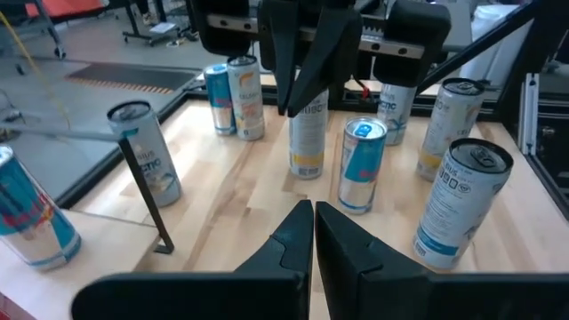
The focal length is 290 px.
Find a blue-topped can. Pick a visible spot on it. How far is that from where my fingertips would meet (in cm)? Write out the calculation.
Where the fingertips would meet: pixel (313, 213), depth: about 11.0 cm
Blue-topped can: pixel (366, 128), depth: about 35.6 cm
Forward = object depth - fingertip depth = 35.6 - 11.0 = 24.6 cm
Right of the fingertips: about 8.8 cm
Down from the fingertips: about -6.1 cm
Distance = sqrt(forward^2 + right^2 + down^2) = sqrt(24.6^2 + 8.8^2 + (-6.1)^2) = 26.8 cm
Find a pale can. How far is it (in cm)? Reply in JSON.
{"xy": [473, 173], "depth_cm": 25.7}
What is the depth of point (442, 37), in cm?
19.7
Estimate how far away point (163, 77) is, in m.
3.035
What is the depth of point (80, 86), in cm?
293.3
